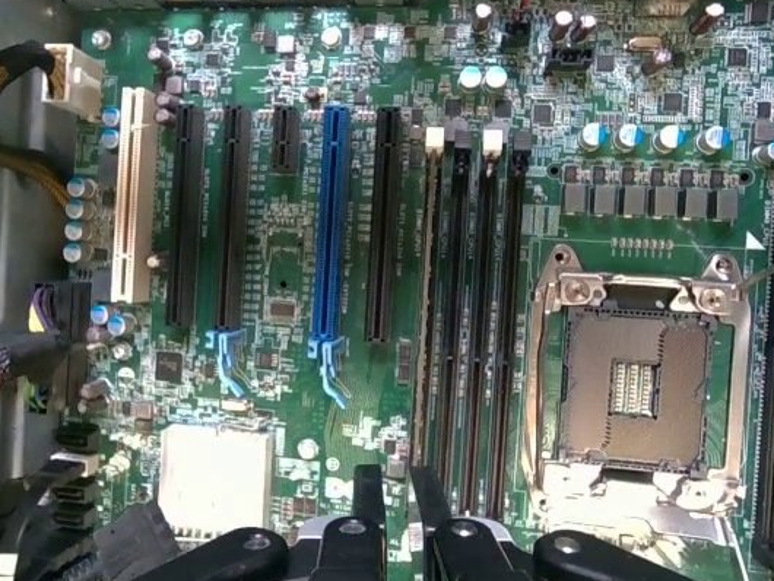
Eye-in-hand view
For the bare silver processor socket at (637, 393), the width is 0.078m.
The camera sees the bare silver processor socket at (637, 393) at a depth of 0.213m.
